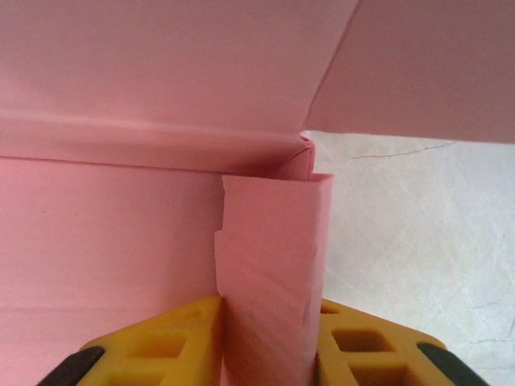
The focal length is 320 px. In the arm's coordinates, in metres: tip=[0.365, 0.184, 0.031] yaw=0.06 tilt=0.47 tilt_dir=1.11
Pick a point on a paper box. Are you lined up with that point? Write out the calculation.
Paper box: pixel (159, 186)
Where the gripper would land: (258, 313)
Error right in the image ≈ -0.028 m
Error up in the image ≈ 0.038 m
Image right, in the arm's axes = (cos(yaw), sin(yaw)) = (cos(0.06), sin(0.06)) = (0.998, 0.060)
Image up, in the arm's axes = (-sin(yaw), cos(yaw)) = (-0.060, 0.998)
Move = error right · image right + error up · image up = -0.028 · (0.998, 0.060) + 0.038 · (-0.060, 0.998) = (-0.030, 0.036) m
Goal = tip + move = (0.365, 0.184) + (-0.030, 0.036) = (0.335, 0.220) m
Length of the move = √((-0.030)² + 0.036²) = 0.047 m
Lined up (within 0.02 m)? 0.047 ≥ 0.02, so no
